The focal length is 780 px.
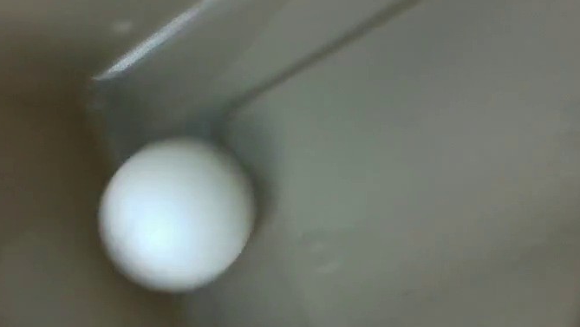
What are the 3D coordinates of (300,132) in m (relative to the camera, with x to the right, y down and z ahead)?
(0.003, -0.010, 0.248)

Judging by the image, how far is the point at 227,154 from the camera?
9.93 inches

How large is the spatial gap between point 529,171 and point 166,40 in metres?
0.121

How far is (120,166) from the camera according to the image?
0.860 feet

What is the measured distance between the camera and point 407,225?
0.233 metres

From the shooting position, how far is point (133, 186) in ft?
0.758

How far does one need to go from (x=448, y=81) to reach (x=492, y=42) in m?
0.016

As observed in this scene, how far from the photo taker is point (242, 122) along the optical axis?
25.3 cm

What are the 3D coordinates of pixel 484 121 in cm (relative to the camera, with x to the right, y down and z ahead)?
(5.4, -1.1, 23.0)

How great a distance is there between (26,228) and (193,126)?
0.067 m

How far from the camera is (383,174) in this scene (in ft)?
0.777

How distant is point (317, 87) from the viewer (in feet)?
0.811

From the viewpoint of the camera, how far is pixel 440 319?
0.753ft

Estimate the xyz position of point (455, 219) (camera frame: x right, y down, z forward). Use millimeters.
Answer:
(47, 16, 229)

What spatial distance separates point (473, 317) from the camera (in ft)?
0.746

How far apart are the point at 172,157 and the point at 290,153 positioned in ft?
0.127

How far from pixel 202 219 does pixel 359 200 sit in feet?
0.156

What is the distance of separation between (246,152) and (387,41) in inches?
2.16
